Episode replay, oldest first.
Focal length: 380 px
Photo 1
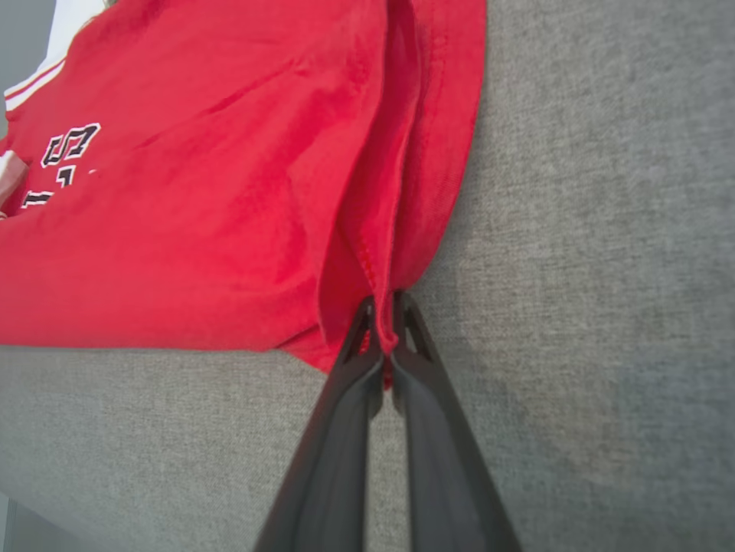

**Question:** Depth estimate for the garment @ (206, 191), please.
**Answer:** 15.1 cm

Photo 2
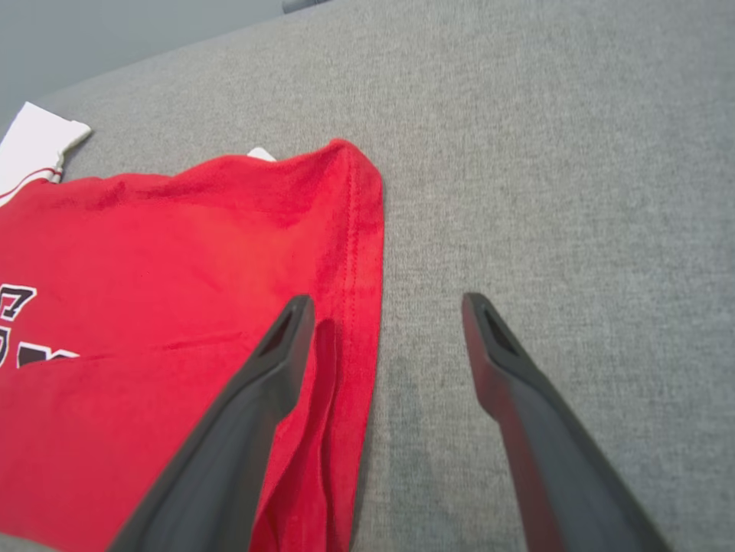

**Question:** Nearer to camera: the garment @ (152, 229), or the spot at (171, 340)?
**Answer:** the spot at (171, 340)

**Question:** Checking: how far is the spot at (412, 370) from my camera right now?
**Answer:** 15.2 cm

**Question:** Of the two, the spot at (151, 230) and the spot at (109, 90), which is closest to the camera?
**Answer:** the spot at (151, 230)

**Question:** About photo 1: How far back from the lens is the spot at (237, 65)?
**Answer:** 15.7 cm

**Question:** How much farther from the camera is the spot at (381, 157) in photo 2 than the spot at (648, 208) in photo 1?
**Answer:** 10.3 cm

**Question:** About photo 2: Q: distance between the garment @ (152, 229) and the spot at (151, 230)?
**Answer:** 0.1 cm

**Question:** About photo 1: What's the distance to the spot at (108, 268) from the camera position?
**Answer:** 17.4 cm

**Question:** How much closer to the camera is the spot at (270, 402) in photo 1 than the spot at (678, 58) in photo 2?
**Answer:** 3.1 cm

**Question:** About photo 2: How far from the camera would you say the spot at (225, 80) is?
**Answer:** 25.1 cm

